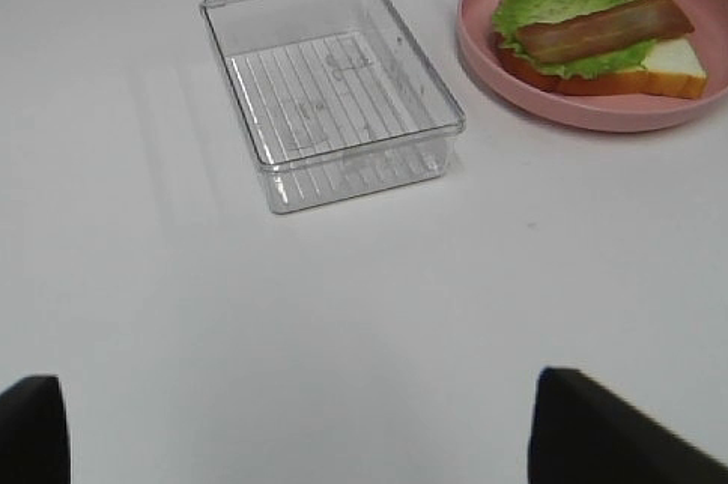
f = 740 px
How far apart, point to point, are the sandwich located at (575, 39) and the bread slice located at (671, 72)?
7 centimetres
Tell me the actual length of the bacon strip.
12 centimetres
